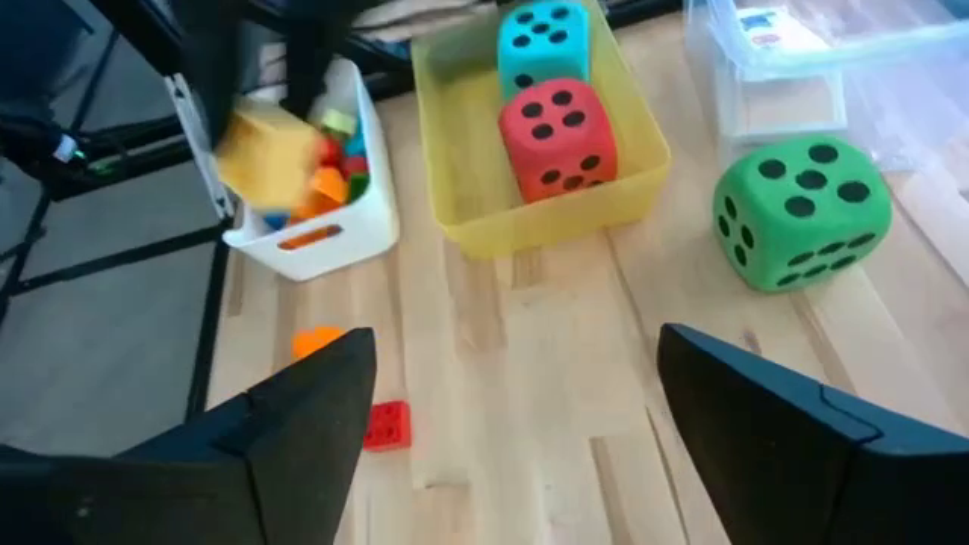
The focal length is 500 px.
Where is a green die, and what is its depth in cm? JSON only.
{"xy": [803, 202], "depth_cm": 30.4}
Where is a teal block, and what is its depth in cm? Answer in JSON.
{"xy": [542, 35], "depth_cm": 43.6}
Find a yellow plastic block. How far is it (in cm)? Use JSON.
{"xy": [267, 150], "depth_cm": 17.5}
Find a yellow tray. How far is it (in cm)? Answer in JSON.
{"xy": [495, 226], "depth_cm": 38.4}
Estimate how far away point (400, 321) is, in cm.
42.6
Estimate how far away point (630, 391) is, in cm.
35.2
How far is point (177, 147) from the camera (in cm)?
60.8
